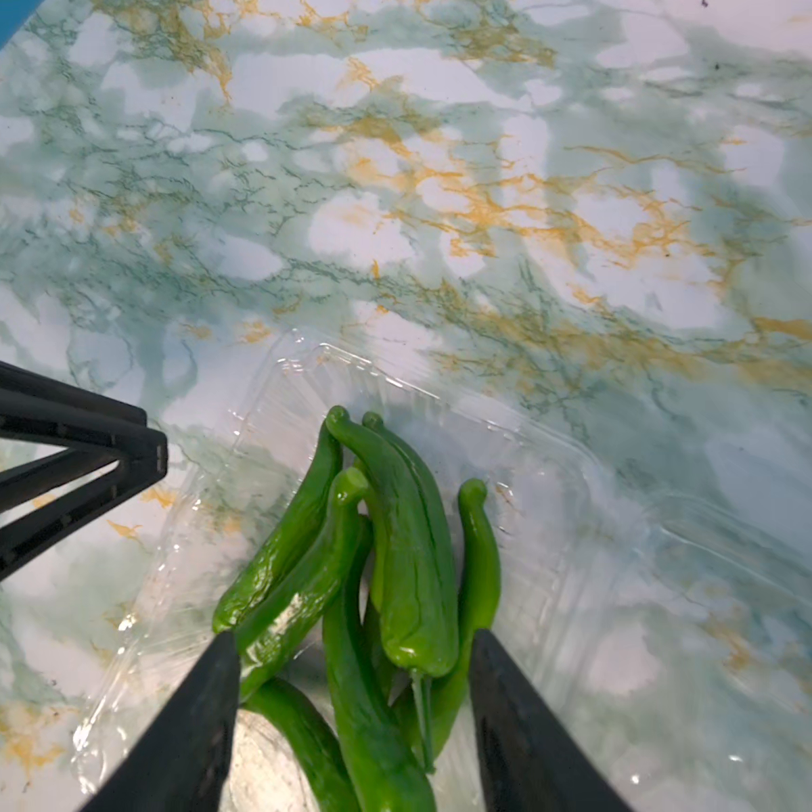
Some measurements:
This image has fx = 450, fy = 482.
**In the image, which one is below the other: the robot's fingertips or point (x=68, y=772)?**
Point (x=68, y=772) appears below the robot's fingertips in the image.

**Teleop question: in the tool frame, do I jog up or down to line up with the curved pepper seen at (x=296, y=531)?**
In the tool frame, the vertical direction toward the curved pepper seen at (x=296, y=531) is down.

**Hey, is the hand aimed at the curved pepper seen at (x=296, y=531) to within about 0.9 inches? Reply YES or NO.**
NO

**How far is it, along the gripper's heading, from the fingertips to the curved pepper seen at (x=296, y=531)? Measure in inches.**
Along where the gripper points, the separation between its tips and the curved pepper seen at (x=296, y=531) is 3.3 inches.

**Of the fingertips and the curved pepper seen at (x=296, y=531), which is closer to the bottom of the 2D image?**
The fingertips are nearer the bottom of the 2D image than the curved pepper seen at (x=296, y=531).

